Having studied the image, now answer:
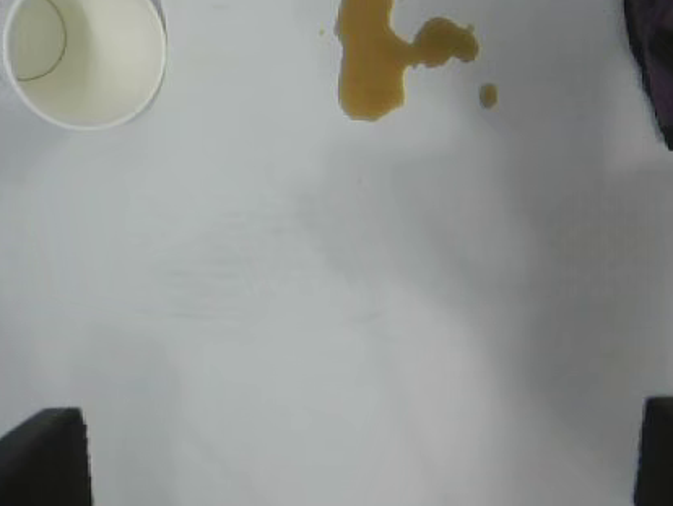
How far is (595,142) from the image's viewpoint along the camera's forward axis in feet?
0.996

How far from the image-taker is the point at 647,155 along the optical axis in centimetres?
29.2

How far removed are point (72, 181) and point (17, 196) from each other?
6.8cm

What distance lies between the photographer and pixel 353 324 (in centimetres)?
38.7

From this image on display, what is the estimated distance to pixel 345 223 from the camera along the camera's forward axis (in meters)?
0.385

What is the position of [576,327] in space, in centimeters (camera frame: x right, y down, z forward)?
(9.1, 2.8, 31.5)

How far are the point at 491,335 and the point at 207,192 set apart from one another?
18.3 centimetres

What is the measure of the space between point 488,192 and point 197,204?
18.1cm

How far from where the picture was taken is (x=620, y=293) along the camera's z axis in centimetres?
30.2

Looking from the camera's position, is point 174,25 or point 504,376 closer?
point 504,376

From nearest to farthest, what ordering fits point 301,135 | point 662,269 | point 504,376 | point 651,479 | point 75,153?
point 651,479 → point 662,269 → point 504,376 → point 301,135 → point 75,153

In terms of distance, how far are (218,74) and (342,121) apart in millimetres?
88

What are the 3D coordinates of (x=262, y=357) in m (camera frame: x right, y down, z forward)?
(-0.038, 0.054, 0.429)

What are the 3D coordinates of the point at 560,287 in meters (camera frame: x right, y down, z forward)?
(0.086, 0.013, 0.318)

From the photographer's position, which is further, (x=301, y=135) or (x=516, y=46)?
(x=301, y=135)

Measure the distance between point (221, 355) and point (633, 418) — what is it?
22.4 cm

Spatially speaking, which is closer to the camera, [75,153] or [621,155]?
[621,155]

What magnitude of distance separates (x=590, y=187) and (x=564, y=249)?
0.025m

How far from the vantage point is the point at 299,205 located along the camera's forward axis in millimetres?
403

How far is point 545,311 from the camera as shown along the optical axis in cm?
32.2

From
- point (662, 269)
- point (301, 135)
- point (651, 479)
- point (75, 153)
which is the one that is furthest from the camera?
point (75, 153)

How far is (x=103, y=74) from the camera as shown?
0.493 metres

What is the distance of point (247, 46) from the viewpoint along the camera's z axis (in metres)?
0.418
